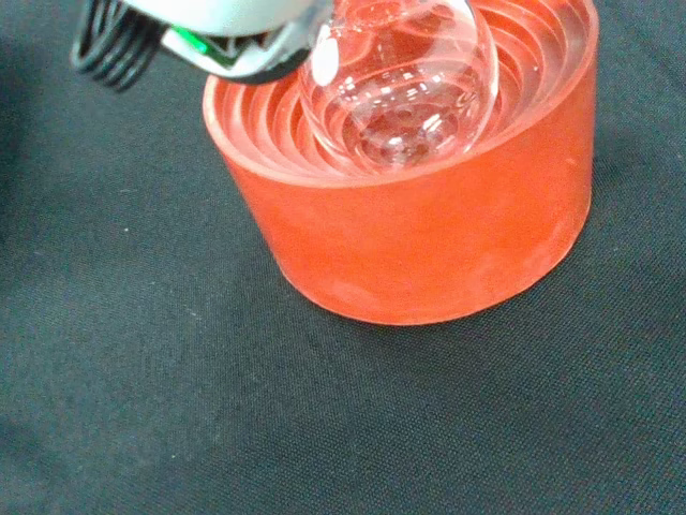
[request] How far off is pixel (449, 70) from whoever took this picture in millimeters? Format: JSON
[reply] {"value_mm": 155}
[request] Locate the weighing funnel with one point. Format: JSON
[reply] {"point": null}
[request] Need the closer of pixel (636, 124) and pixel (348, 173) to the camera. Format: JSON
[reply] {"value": "pixel (348, 173)"}
